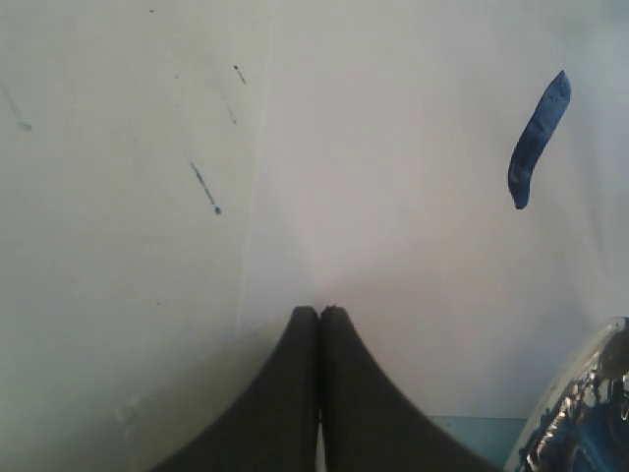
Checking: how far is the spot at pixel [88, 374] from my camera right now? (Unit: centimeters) 9.3 centimeters
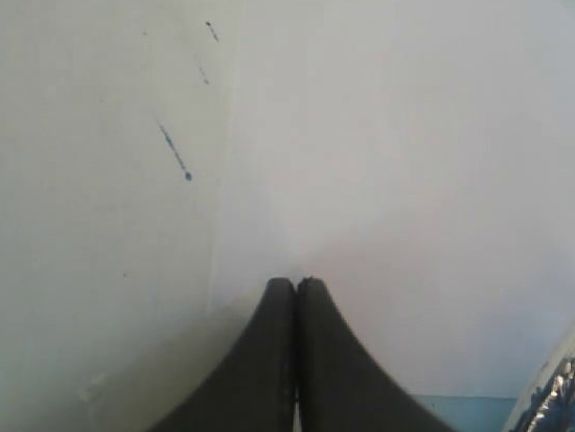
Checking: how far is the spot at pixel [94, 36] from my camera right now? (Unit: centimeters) 10.9 centimeters
